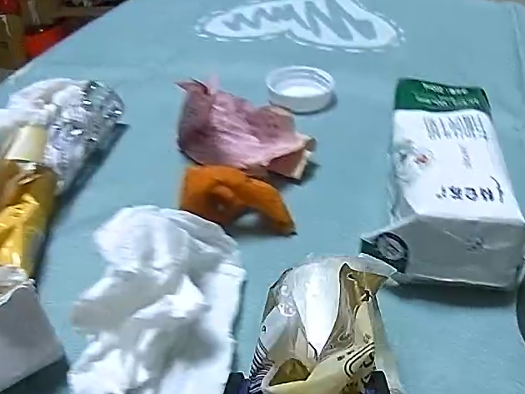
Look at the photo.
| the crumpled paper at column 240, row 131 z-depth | 25.7 centimetres |
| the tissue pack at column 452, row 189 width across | 4.7 centimetres |
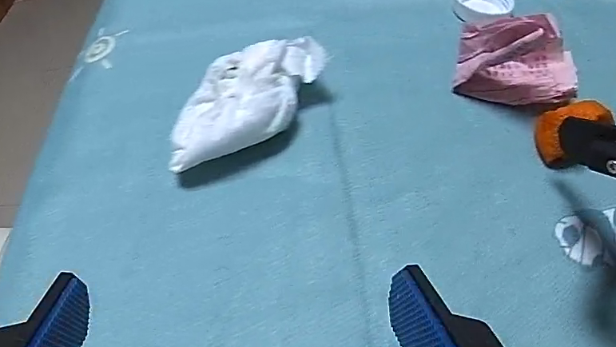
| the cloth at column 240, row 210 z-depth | 19.9 centimetres |
